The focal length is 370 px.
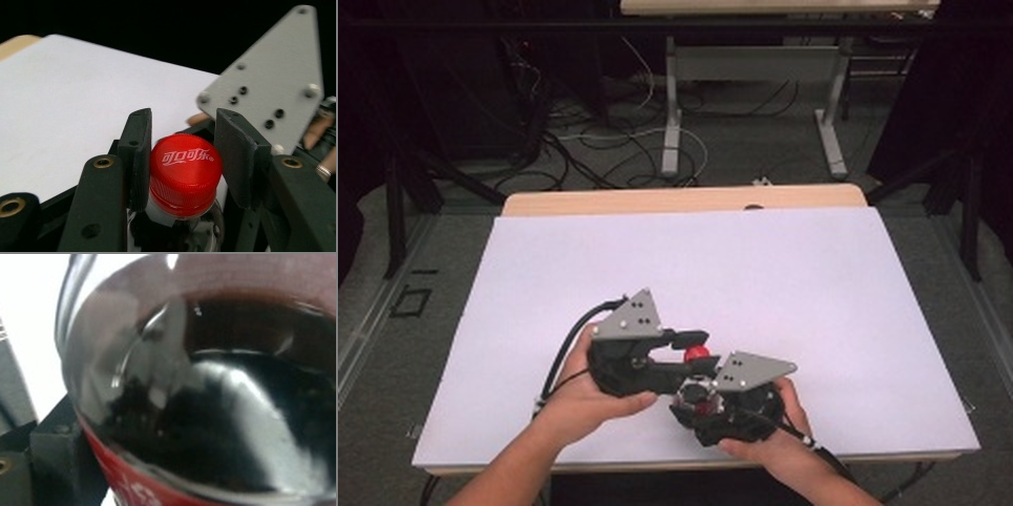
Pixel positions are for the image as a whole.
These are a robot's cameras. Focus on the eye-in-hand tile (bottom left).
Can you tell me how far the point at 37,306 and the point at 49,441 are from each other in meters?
0.273

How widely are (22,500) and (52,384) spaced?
20.6 centimetres

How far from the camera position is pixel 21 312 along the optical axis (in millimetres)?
320

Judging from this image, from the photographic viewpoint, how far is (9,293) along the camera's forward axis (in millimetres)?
339

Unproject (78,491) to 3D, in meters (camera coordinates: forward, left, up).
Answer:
(0.077, 0.018, -0.023)

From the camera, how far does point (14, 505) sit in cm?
6.3

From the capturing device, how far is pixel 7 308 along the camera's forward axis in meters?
0.325

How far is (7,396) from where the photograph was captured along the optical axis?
127.1cm

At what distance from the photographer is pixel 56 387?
0.259 metres

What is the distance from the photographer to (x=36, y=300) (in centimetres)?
32.8

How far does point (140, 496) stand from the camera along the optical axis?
6.7 cm

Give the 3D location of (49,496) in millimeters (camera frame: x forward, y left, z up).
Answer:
(77, 24, -24)
